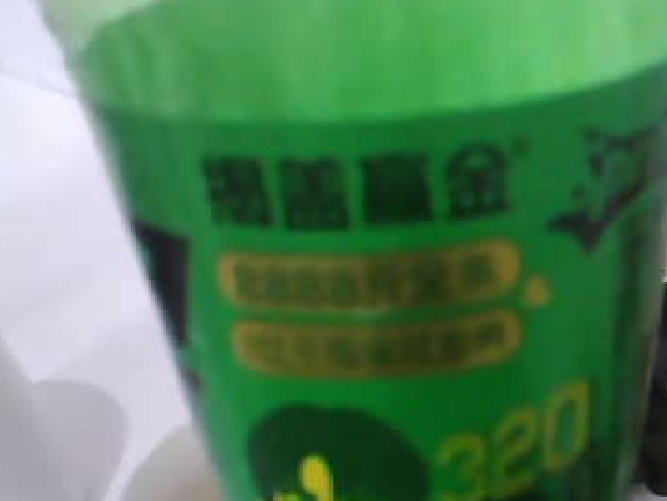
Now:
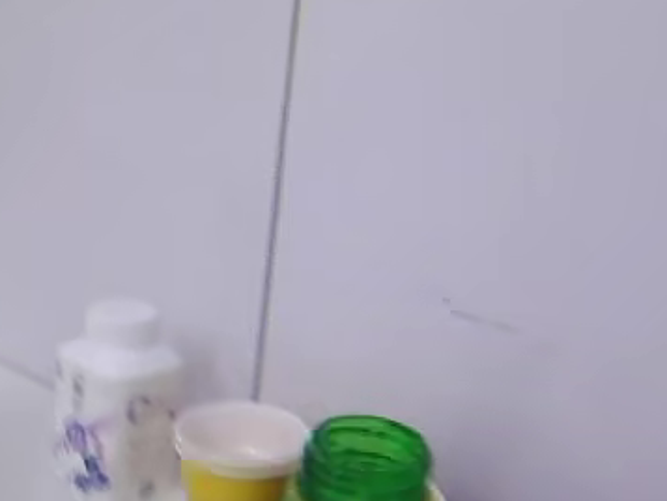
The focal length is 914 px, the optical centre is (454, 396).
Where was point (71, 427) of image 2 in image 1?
hidden
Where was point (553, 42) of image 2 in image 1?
out of view
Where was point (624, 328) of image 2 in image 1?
out of view
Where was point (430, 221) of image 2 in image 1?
out of view
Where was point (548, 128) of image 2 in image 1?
out of view
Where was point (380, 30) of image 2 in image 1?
out of view
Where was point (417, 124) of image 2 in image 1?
out of view
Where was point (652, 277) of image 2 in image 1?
out of view
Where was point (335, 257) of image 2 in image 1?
out of view
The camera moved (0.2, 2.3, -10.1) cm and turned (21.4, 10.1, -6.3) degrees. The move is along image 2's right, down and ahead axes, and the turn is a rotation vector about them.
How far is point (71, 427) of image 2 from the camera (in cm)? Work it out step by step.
In image 1: hidden, so can't triangulate
Depth by eye ~ 57.6 cm
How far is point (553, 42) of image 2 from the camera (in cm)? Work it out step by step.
In image 1: out of view, so can't triangulate
Depth by eye ~ 46.5 cm
